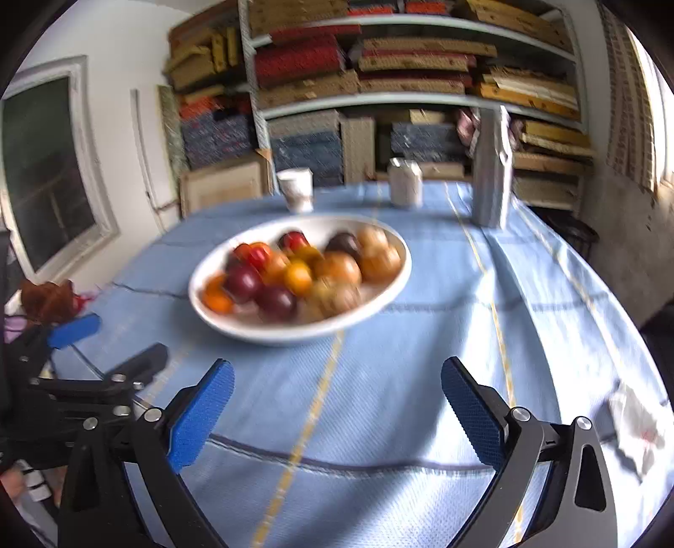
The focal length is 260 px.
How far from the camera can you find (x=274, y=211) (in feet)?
1.846

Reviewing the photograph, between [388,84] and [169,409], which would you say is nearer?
[169,409]

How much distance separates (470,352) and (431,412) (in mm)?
62

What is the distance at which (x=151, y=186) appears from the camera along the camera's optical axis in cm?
116.3

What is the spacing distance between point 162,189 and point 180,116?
539 mm

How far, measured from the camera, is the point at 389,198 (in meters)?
0.541

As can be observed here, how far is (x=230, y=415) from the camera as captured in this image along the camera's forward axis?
17.4cm

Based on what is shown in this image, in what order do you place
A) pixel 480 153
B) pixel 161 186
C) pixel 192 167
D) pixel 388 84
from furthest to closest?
pixel 192 167, pixel 161 186, pixel 388 84, pixel 480 153

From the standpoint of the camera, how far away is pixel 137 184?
42.11 inches

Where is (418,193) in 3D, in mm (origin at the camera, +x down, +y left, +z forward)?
(-184, -155, 466)

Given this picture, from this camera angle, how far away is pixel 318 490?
0.405 ft

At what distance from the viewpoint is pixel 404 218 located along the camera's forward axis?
0.443 meters

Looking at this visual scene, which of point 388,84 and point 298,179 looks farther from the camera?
point 388,84

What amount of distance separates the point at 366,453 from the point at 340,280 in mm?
141

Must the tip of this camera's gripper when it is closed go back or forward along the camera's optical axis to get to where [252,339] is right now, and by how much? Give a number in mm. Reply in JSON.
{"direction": "forward", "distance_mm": 65}

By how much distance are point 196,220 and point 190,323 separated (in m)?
0.456

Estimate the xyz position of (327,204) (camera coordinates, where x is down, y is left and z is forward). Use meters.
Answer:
(-0.183, 0.024, 0.554)

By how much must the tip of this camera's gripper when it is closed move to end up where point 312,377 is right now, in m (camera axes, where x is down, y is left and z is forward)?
(0.036, 0.023, 0.072)

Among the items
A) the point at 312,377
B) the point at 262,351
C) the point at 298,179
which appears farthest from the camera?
the point at 298,179

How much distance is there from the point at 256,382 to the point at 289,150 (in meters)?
1.362

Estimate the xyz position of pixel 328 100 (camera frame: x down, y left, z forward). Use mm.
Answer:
(-933, 51, 1051)

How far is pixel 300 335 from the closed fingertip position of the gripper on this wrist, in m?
0.069

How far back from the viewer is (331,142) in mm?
1216

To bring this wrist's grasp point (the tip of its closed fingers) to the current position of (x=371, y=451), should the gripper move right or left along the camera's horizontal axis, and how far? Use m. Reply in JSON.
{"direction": "right", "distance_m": 0.020}

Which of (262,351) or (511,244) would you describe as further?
(511,244)

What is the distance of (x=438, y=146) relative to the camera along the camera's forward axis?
3.635 ft

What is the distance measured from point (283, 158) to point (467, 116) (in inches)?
40.29
